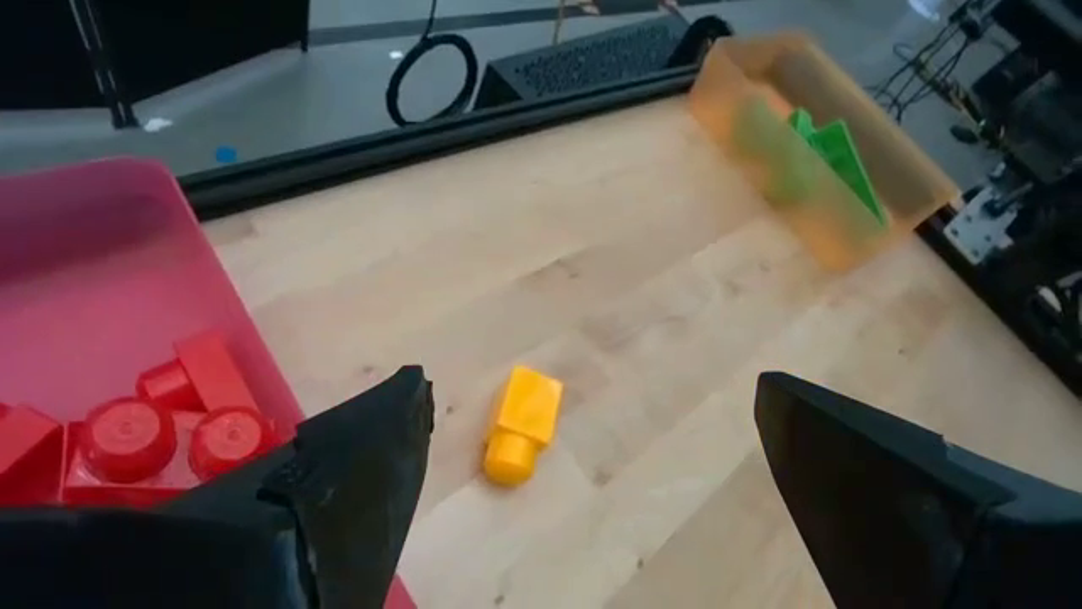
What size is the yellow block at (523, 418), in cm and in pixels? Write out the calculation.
True size ≈ 6.5 cm
Opposite edges: (504, 485), (538, 370)
Size in the image = √((538 - 504)² + (485 - 370)²) = 120 px
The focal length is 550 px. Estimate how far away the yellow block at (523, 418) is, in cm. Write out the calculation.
Depth = focal length × true size / size in the image = 550 × 6.5 / 120 = 29.8 cm
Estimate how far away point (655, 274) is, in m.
0.43
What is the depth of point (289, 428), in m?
0.24
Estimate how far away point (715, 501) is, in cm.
35.2
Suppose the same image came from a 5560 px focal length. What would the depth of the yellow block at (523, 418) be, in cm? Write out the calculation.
Depth = focal length × true size / size in the image = 5560 × 6.5 / 120 = 301.2 cm
